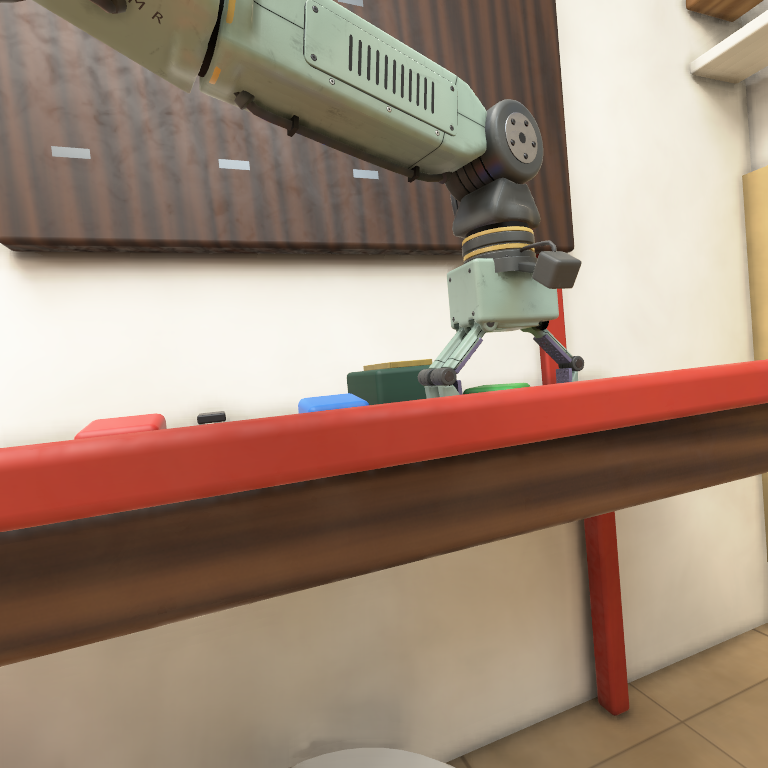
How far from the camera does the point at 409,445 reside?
0.28 metres

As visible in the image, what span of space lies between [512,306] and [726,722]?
1.11 m

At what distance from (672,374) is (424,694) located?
805 mm

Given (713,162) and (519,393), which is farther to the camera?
(713,162)

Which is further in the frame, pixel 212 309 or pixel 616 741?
pixel 616 741

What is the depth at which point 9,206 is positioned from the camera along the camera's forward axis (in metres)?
0.61

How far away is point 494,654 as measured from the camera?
92.2 centimetres

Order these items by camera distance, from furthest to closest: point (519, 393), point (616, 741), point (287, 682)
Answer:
point (616, 741) > point (287, 682) > point (519, 393)

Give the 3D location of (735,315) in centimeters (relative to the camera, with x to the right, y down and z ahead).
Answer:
(93.6, -18.2, 118.7)

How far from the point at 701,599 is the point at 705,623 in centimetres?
6.5

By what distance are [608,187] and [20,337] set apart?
1184 mm

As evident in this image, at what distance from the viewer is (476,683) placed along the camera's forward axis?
2.976ft

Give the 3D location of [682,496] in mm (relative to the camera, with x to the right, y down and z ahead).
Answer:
(746, 281, 1115)

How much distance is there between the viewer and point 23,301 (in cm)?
64.8

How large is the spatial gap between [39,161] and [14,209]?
76 millimetres

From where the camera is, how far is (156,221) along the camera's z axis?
0.67 metres

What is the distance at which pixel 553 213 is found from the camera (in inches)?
36.38

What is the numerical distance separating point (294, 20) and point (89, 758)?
38.02 inches

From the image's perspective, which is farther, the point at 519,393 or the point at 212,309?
the point at 212,309

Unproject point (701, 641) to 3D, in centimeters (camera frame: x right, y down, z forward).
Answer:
(80.9, 65.6, 113.6)

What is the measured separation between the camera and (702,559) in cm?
113.9

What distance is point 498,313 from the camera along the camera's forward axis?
1.228ft

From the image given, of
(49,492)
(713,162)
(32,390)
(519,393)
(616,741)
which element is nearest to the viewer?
(49,492)
